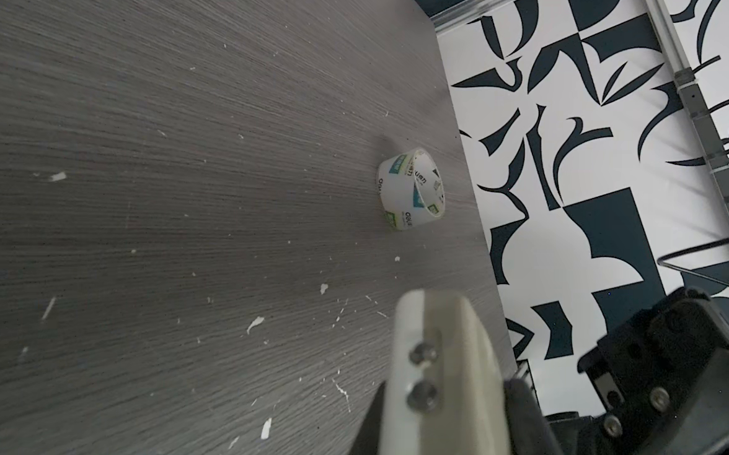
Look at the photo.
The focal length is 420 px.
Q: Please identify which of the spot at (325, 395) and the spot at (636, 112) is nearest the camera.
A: The spot at (325, 395) is closer to the camera.
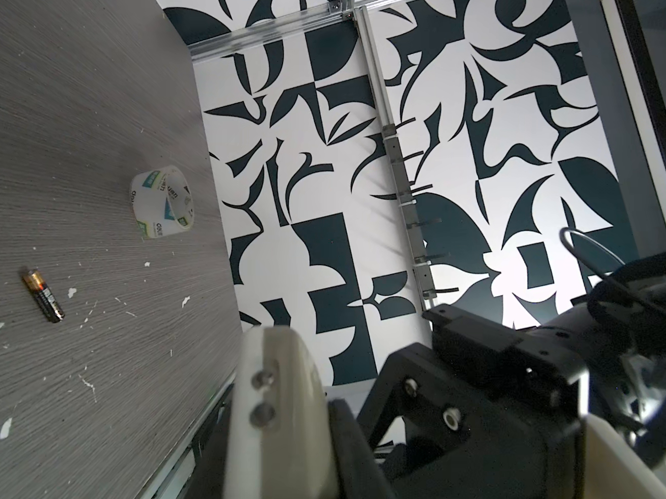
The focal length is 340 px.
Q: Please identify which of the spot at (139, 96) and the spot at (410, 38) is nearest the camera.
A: The spot at (139, 96) is closer to the camera.
